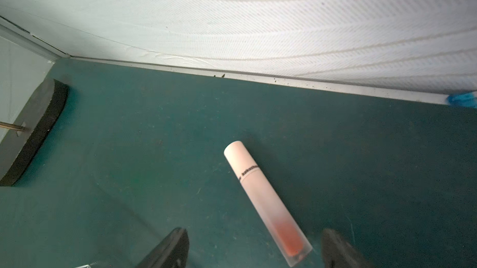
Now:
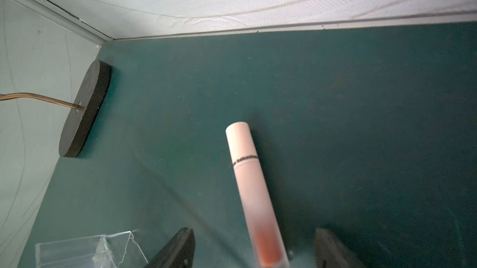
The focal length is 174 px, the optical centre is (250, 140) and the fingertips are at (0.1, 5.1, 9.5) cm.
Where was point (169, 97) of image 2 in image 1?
[138, 125]
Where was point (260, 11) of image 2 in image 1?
[226, 60]
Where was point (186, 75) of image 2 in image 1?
[156, 106]
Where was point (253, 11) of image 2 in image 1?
[220, 59]
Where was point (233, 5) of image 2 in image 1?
[204, 51]
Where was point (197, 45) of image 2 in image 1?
[169, 79]
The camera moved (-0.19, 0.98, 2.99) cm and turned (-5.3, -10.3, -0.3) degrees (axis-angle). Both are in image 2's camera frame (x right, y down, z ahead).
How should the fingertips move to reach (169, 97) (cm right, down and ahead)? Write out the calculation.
Same point in image 1: (138, 125)
Lens distortion: small, but non-square pixels can throw off triangulation
Estimated depth ≈ 22.7 cm
Right of the camera ≈ -10.6 cm
Down from the camera ≈ -5.2 cm
Offset = (right, down, depth) - fingertips = (-10.6, -5.2, 22.7) - (0.1, 5.1, 9.5) = (-10.7, -10.3, 13.2) cm
Between the fingers? no
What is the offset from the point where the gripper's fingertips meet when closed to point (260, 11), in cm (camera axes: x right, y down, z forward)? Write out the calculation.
Same point in image 1: (226, 60)
Lens distortion: small
With the camera's turn undone = (226, 60) rotated by (5.3, 10.3, 0.3) degrees = (258, 40)
Parallax in y = 40 - 11 = 29 px
Pixels from centre = 40 - 140 = -100 px
Depth = (focal length × move down - pixels from centre × move ahead) / parallax = (174 × 0.98 - (-100) × 2.99) / 29 = (170.52 - (-299)) / 29 = 469.52 / 29 = 16.2 cm
Right of the camera ≈ 0.9 cm
Down from the camera ≈ -11.2 cm
Offset = (right, down, depth) - fingertips = (0.9, -11.2, 16.2) - (0.1, 5.1, 9.5) = (0.8, -16.3, 6.7) cm
Between the fingers? no
